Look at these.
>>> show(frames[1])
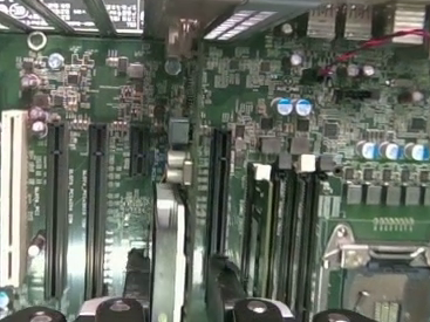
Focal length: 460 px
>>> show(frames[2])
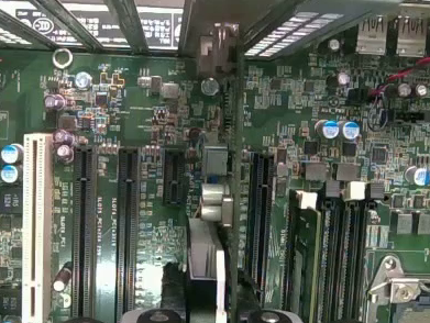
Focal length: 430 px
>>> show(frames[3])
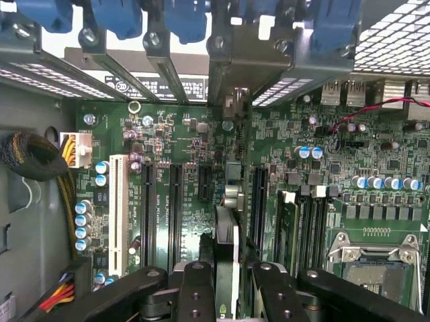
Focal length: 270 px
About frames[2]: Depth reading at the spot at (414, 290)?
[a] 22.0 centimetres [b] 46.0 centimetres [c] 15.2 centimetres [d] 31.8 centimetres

[a]

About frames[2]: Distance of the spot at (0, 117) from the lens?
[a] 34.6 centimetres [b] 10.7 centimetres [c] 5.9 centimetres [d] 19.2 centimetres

[d]

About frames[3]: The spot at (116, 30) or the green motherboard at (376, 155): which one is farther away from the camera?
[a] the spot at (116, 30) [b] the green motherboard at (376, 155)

[b]

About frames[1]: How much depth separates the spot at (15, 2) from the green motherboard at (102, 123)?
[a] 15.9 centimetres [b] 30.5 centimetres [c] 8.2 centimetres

[c]

